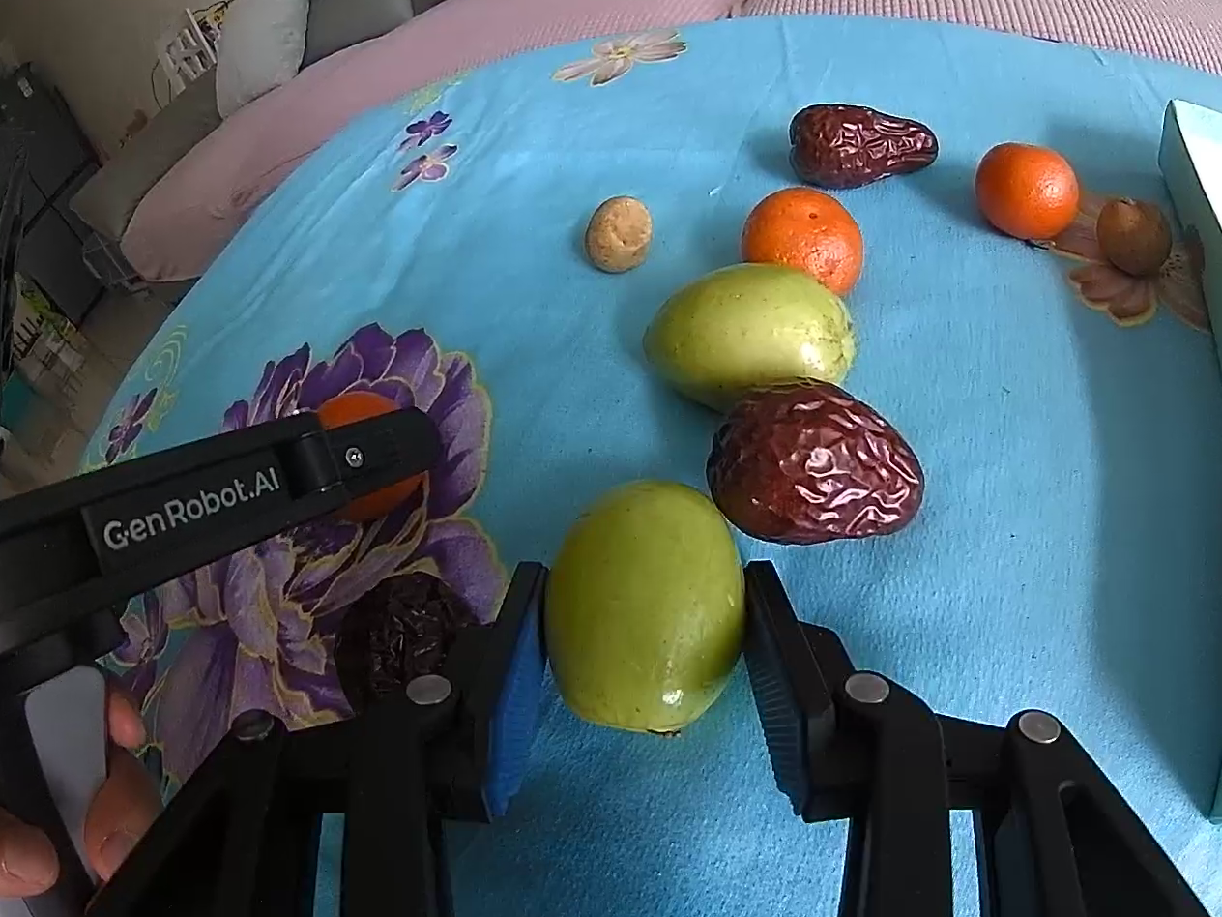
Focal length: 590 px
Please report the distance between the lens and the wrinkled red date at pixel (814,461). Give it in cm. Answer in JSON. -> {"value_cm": 11.0}
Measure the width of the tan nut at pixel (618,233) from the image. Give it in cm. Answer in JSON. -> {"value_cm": 2.3}
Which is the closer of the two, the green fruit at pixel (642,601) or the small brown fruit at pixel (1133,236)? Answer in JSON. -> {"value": "green fruit"}
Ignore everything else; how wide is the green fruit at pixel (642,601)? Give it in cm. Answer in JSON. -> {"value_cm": 3.7}
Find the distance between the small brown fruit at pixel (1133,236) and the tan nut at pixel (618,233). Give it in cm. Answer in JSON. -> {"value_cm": 17.1}
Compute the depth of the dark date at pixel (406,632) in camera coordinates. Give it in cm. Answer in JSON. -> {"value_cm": 11.4}
